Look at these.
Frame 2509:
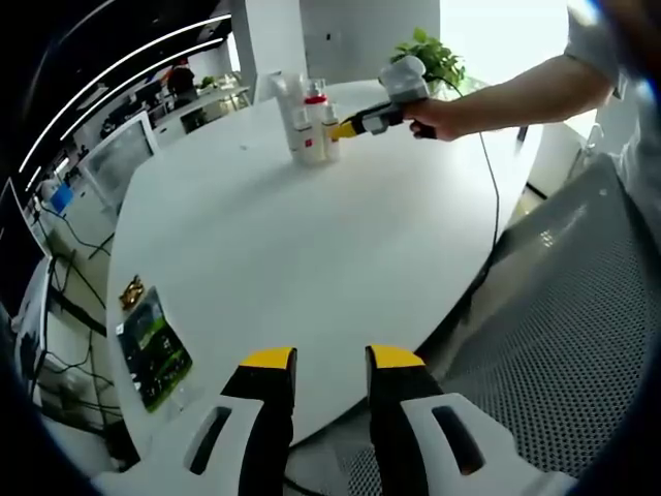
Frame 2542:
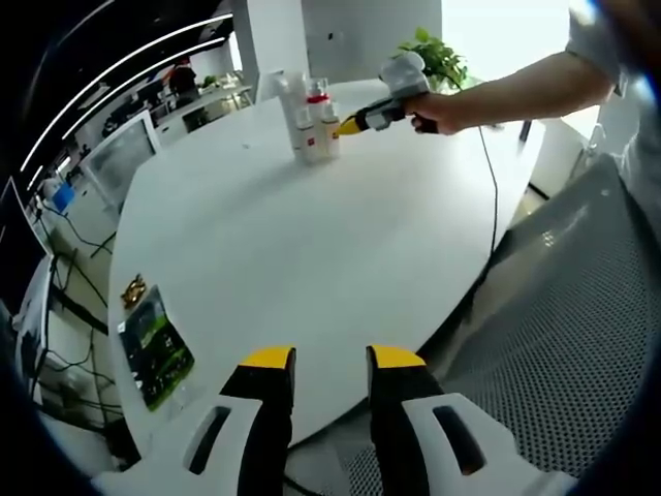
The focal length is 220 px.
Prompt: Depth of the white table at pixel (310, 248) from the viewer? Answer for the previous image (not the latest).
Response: It's roughly 27.4 cm from the lens.

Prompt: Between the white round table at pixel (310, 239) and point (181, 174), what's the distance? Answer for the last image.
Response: I get 48.1 cm.

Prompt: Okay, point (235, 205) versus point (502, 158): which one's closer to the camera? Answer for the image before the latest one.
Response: Looks like point (235, 205).

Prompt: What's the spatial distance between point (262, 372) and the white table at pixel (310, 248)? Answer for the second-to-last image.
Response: They're about 20.1 cm apart.

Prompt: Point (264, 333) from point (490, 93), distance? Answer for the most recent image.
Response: About 43.9 cm apart.

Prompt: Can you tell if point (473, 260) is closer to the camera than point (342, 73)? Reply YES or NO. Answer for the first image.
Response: YES

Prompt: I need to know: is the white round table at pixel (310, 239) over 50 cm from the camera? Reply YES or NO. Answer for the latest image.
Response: NO

